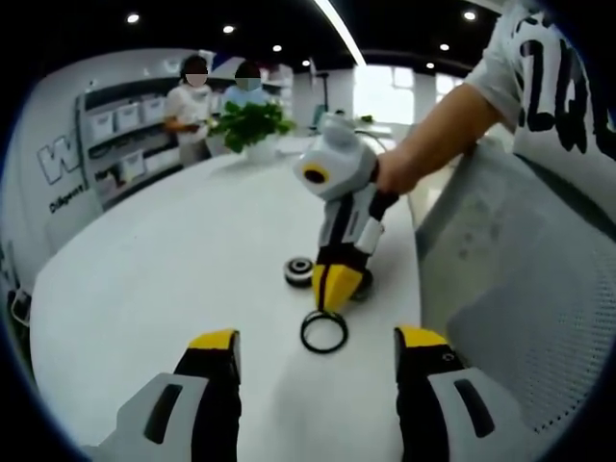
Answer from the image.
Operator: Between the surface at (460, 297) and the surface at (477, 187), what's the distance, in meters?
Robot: 0.150
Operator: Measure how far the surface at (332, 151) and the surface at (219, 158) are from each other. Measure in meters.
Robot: 1.232
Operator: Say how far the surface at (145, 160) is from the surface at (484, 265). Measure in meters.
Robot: 2.676
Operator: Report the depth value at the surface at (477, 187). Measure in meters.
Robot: 0.208
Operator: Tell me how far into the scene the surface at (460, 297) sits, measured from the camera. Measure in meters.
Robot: 0.193
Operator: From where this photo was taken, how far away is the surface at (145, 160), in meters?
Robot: 1.599
